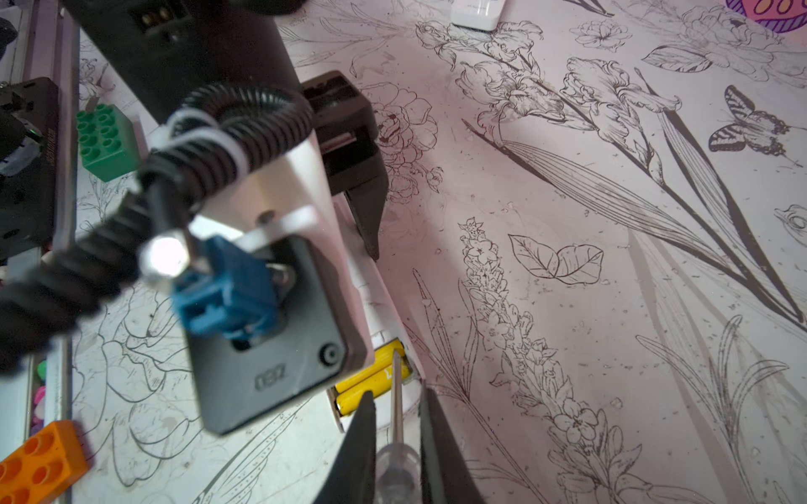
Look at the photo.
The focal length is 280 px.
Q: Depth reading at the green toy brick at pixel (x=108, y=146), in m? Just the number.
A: 0.230
